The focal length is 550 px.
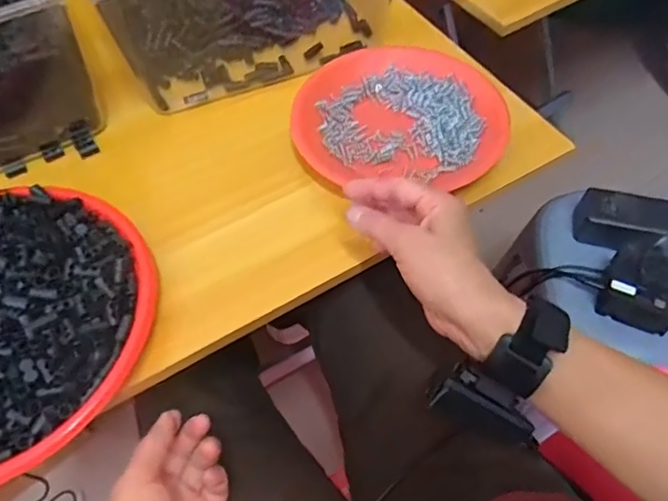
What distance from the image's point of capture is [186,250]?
0.49m

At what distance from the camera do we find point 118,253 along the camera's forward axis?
41.9cm

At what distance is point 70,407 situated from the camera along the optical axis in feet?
1.19

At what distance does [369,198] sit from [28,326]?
0.25 m

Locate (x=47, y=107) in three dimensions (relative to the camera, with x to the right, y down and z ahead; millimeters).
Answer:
(-274, -136, 533)

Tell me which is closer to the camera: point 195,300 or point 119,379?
point 119,379

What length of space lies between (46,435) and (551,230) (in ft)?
1.95

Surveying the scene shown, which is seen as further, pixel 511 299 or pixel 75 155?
pixel 75 155

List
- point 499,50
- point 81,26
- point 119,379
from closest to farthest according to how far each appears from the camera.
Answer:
point 119,379
point 81,26
point 499,50

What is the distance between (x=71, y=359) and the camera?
0.38 metres

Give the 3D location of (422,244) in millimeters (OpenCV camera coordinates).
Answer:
(57, -4, 345)

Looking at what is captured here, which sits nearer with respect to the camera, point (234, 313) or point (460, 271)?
point (460, 271)

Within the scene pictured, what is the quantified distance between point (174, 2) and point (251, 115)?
161 millimetres

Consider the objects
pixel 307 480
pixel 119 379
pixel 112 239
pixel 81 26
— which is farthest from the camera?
pixel 81 26

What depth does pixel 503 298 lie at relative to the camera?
1.083 ft

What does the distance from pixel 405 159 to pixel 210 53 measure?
0.25 m

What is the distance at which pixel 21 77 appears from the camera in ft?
1.70

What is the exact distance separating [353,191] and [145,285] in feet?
0.56

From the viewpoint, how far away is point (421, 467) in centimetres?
42.6

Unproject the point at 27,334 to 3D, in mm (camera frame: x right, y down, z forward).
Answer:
(-207, 57, 377)

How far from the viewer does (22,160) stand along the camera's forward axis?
1.682 feet

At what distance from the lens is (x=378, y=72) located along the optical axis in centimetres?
54.8

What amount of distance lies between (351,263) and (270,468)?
19.8 cm
